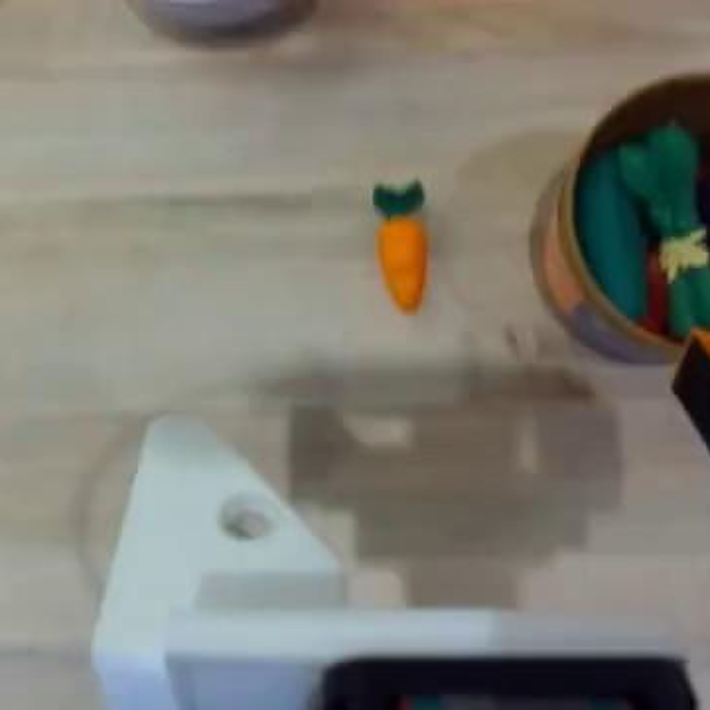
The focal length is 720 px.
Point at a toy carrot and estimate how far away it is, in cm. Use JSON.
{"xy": [397, 200], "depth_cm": 43.0}
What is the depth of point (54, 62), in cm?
50.4
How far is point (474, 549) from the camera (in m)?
0.41
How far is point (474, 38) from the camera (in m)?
0.49
